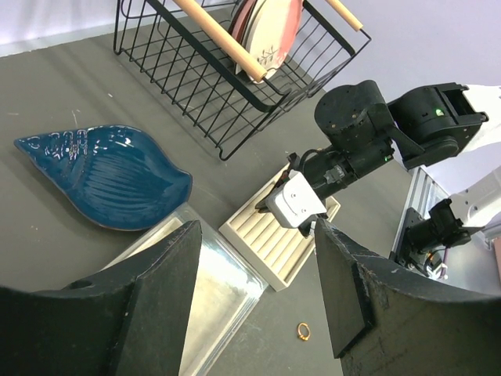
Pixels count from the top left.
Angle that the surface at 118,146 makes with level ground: 23 degrees
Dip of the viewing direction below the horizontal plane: 47 degrees
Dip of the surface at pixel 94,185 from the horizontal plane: 7 degrees
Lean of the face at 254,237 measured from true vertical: 89 degrees
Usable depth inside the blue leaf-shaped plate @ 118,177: 2 cm
